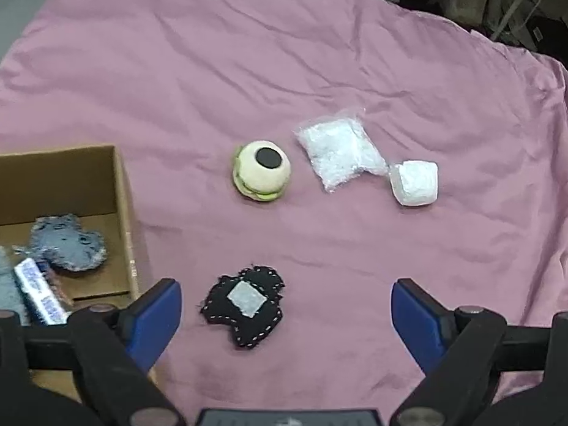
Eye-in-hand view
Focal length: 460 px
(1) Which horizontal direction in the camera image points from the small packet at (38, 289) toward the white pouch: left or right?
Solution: right
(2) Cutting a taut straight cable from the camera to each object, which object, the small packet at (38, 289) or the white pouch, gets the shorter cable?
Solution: the small packet
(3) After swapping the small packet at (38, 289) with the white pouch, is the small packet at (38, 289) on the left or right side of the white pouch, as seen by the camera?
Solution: right
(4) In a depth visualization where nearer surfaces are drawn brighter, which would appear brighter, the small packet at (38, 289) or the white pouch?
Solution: the small packet
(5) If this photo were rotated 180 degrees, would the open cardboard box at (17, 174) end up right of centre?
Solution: yes
